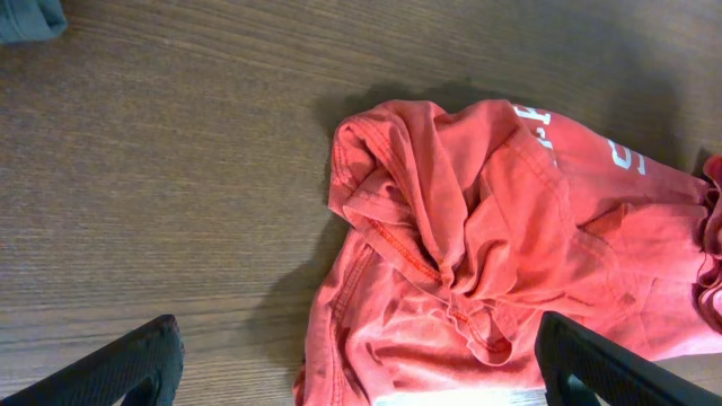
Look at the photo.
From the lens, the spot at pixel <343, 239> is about 24.1 centimetres away.
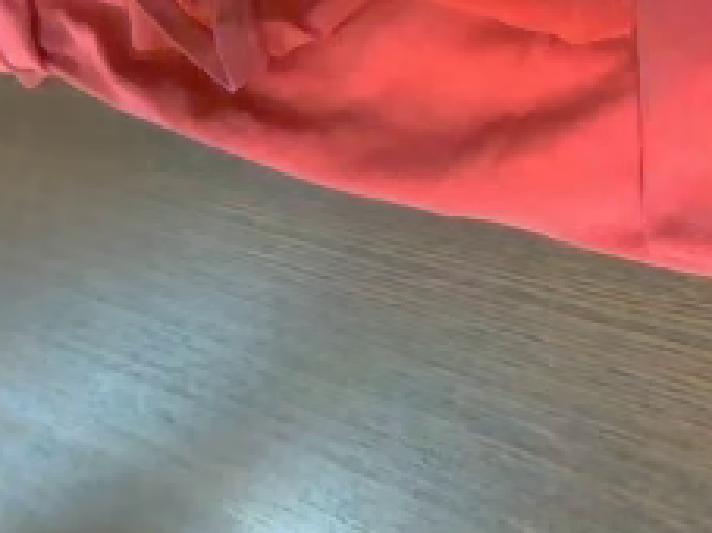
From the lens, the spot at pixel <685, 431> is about 25.7 centimetres away.
